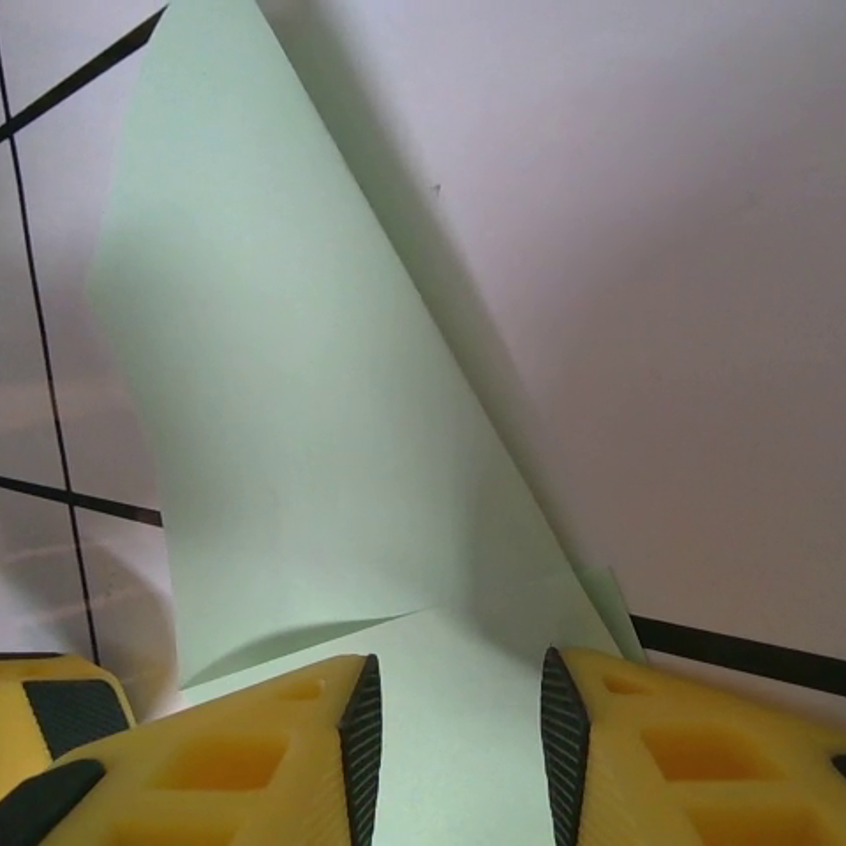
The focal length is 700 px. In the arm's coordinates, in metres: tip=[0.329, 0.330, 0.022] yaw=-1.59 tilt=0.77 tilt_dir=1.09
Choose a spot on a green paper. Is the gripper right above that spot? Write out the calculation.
Green paper: pixel (462, 779)
Spot straight below the gripper: (507, 660)
Offset right in the picture ≈ -0.010 m
Offset up in the picture ≈ -0.024 m
Picture right, in the arm's axes = (cos(yaw), sin(yaw)) = (cos(-1.59), sin(-1.59)) = (-0.019, -1.000)
Picture up, in the arm's axes = (-sin(yaw), cos(yaw)) = (1.000, -0.019)
Move = offset right × picture right + offset up × picture up = -0.010 × (-0.019, -1.000) + (-0.024) × (1.000, -0.019) = (-0.024, 0.010) m
New position = tip + move = (0.329, 0.330) + (-0.024, 0.010) = (0.305, 0.340) m
Length of the move = √((-0.024)² + 0.010²) = 0.026 m
Lined up (within 0.02 m)? 0.026 ≥ 0.02, so no
